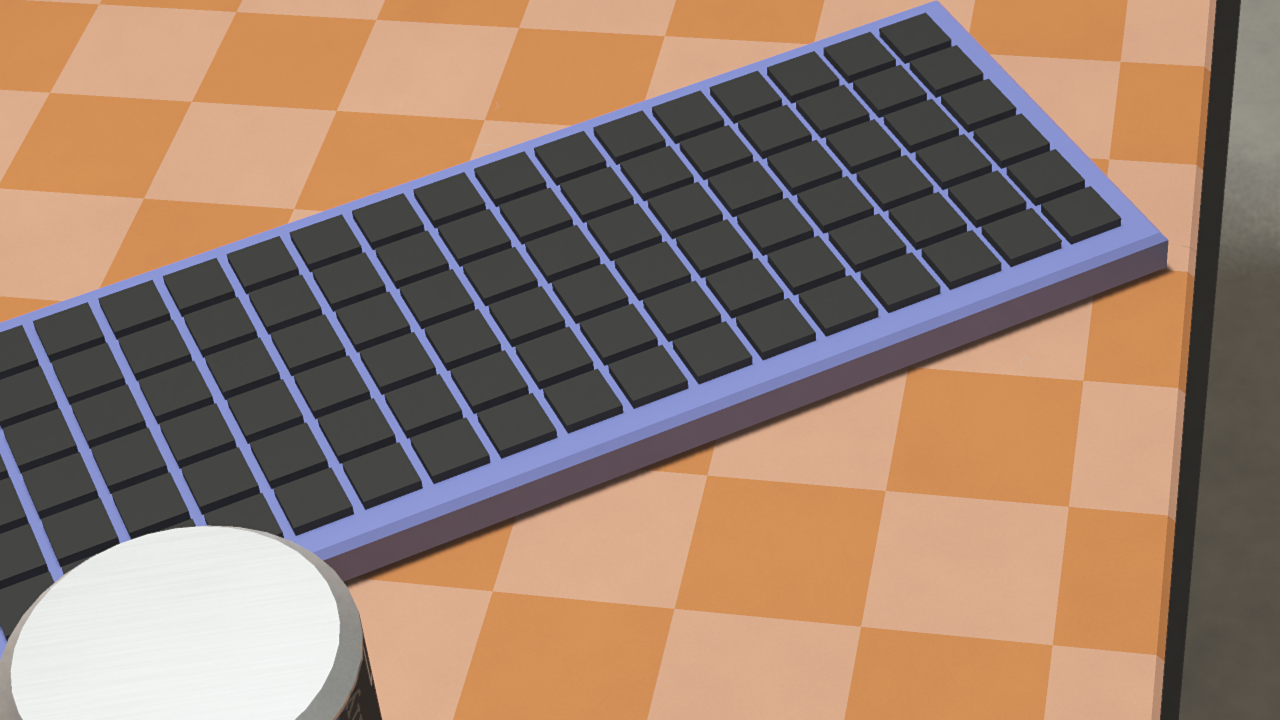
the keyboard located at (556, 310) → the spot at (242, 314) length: 0.087 meters
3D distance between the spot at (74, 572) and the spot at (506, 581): 0.162 meters
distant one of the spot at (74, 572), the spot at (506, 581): The spot at (506, 581)
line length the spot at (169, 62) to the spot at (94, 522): 0.219 meters
